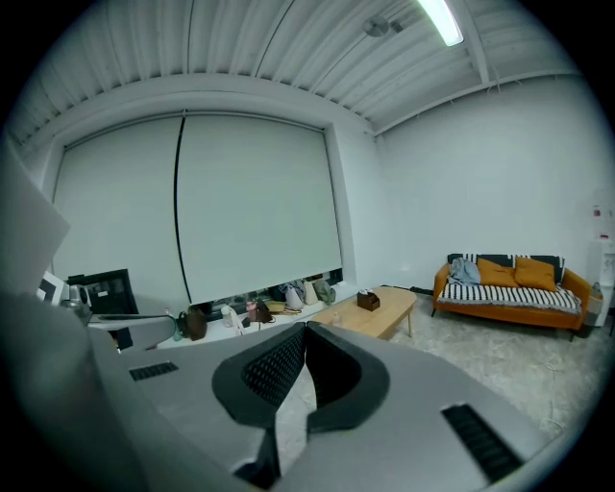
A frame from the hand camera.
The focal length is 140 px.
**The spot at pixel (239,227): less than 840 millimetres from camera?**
no

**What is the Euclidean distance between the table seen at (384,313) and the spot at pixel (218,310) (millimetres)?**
1561

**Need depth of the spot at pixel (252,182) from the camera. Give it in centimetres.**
130.1

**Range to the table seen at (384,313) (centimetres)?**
94.1

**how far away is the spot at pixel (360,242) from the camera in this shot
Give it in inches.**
69.5

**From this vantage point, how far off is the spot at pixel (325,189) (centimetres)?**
175.7

